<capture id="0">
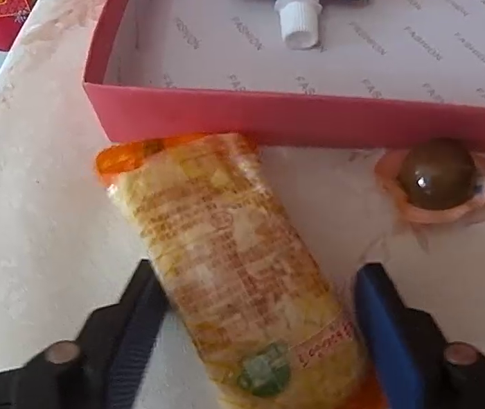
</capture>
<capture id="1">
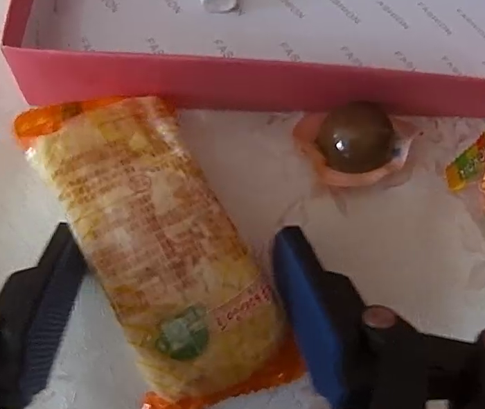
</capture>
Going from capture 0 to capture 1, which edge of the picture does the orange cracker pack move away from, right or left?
Right.

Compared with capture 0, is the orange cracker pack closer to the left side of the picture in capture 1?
Yes.

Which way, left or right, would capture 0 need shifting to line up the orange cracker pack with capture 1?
Left.

